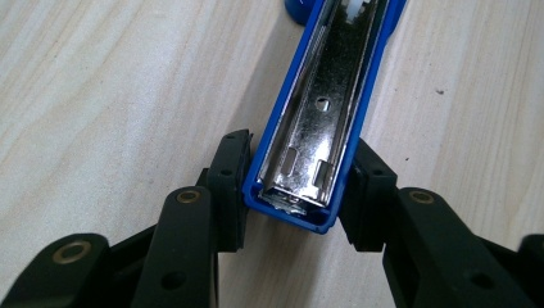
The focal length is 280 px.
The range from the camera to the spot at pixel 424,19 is 13.2 cm.
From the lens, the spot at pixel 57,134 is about 10.6 cm away.
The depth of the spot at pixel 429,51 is 12.9 cm.
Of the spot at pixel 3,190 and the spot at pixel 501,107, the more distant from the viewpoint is the spot at pixel 501,107.
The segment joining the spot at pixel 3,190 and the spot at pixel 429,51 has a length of 18.4 cm.
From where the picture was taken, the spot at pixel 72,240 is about 5.8 cm away.
